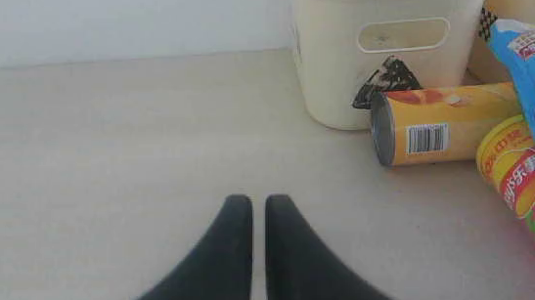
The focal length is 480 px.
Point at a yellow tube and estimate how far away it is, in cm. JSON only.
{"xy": [445, 124], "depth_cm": 40.4}
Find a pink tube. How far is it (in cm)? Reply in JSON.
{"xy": [532, 189], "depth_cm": 32.5}
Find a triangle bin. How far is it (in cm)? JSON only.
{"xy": [380, 23], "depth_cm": 42.3}
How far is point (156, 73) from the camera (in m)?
0.646
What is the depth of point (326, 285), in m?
0.074
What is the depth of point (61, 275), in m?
0.361
